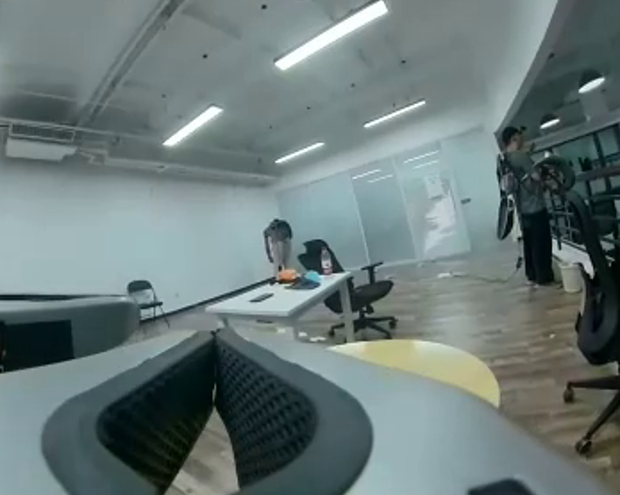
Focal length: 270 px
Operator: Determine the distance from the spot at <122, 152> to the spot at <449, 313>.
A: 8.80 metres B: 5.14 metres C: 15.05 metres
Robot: B
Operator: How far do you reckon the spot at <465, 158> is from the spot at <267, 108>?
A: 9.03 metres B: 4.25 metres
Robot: B
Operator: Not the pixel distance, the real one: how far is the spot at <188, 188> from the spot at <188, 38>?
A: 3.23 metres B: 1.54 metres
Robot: A
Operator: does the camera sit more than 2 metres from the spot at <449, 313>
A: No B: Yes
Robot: B
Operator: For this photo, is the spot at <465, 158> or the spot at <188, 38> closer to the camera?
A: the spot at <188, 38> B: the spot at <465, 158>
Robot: A
